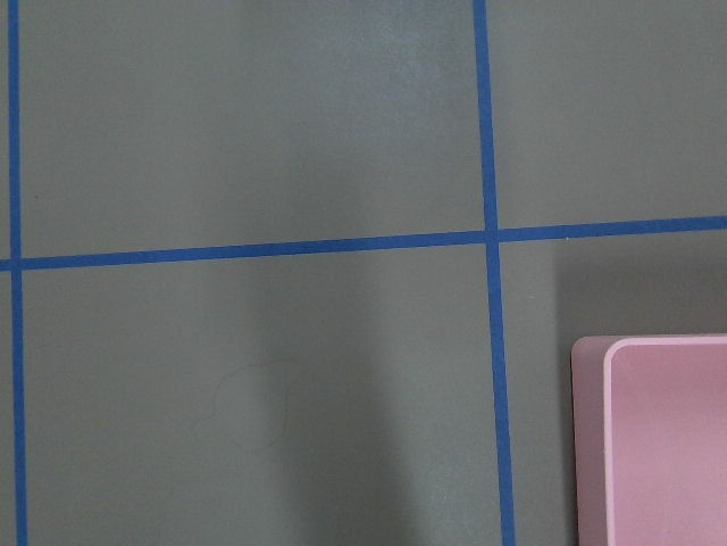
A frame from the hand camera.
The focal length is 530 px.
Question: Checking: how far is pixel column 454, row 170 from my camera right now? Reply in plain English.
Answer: About 41.3 cm from the camera.

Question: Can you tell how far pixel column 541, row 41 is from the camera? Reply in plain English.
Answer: Pixel column 541, row 41 sits about 40.8 cm away.

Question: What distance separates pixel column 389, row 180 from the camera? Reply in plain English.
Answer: Roughly 41.8 cm from the viewpoint.

